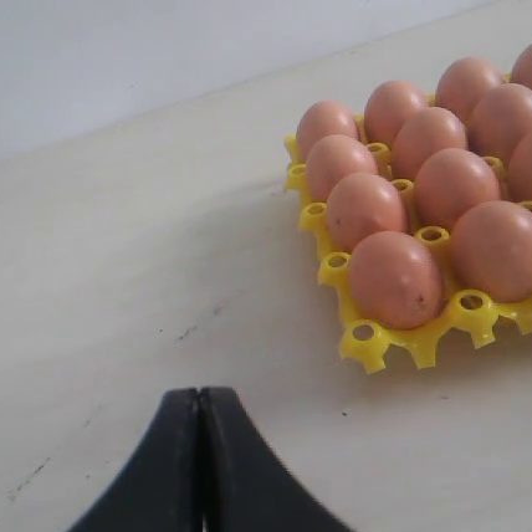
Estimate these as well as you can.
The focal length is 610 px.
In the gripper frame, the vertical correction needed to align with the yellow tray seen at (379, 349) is 6.0 centimeters down.
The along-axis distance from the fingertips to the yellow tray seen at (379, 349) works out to 14.8 centimeters.
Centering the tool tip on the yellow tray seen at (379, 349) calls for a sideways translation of 8.5 centimeters right.
